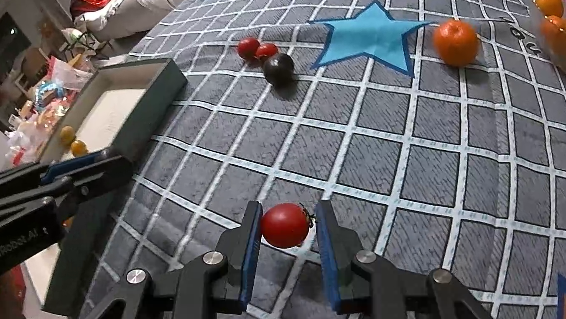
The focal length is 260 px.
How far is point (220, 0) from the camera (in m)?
0.374
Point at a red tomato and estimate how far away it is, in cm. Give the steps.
Pixel: (285, 224)
Opposite edges: (285, 203), (285, 248)
Apparent span = 248 − 203 = 45 px
Real span ≈ 2.0 cm
Distance = focal length × real span ÷ apparent span = 260 × 2.0 ÷ 45 = 11.6 cm
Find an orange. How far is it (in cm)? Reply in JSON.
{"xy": [455, 39], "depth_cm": 15.1}
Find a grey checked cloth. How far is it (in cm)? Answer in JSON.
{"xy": [490, 171], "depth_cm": 12.1}
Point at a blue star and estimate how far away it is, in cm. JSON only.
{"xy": [371, 33], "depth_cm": 20.9}
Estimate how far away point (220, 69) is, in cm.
25.1
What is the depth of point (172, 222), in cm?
16.8
